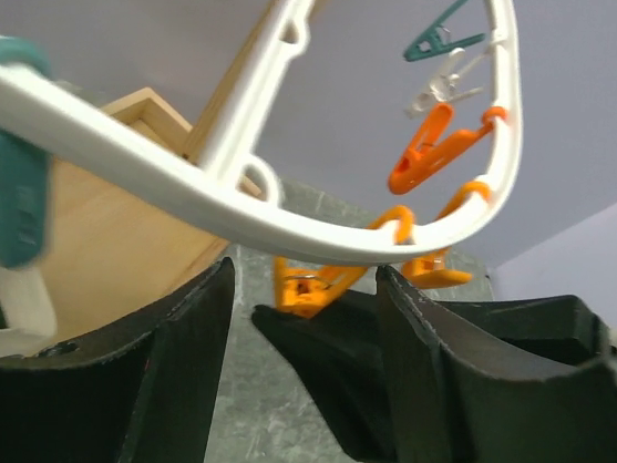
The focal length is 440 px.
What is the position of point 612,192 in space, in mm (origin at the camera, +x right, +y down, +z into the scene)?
(615, -80, 849)

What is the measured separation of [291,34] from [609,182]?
2.983ft

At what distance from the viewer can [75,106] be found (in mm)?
92

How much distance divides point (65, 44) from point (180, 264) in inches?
12.87

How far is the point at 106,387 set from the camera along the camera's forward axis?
0.066 m

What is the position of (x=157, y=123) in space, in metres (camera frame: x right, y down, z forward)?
(-0.219, -0.158, 0.633)

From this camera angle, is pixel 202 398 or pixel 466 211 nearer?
pixel 202 398

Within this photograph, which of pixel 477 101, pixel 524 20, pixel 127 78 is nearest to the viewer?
pixel 524 20

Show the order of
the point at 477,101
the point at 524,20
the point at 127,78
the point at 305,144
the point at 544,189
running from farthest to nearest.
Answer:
the point at 544,189 → the point at 305,144 → the point at 477,101 → the point at 127,78 → the point at 524,20

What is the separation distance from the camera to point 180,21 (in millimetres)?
547

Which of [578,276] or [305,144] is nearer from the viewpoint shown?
[305,144]

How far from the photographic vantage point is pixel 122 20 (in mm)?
546

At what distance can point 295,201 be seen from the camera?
2.492 feet

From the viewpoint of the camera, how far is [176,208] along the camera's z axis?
0.333ft

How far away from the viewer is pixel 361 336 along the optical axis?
17.6 centimetres

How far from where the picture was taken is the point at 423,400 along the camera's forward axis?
0.270 ft

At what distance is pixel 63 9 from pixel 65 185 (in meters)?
0.220

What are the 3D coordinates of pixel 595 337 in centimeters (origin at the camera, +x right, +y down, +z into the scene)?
(9.9, 3.6, 14.6)

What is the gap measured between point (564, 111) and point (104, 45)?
695 mm

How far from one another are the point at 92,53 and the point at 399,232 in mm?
595

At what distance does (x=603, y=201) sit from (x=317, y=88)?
66.0cm

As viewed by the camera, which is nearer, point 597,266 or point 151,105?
point 151,105

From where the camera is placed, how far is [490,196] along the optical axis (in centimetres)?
18.0
